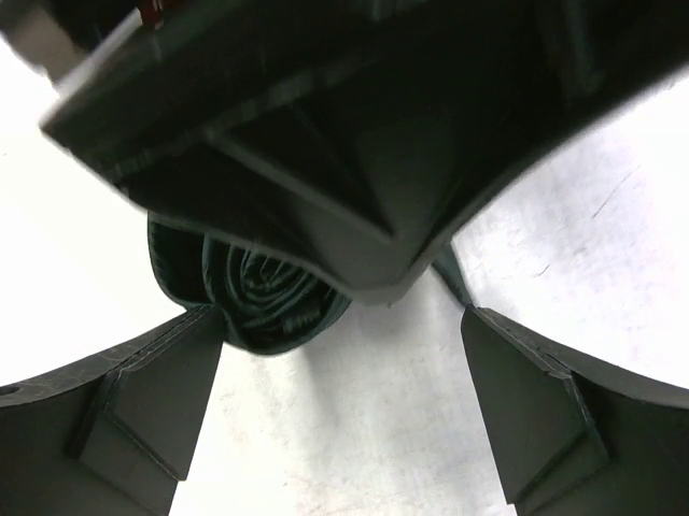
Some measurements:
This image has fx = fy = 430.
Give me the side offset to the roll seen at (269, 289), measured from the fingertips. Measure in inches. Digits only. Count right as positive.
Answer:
-0.9
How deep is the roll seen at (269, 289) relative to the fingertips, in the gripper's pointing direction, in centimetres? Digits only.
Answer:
1.0
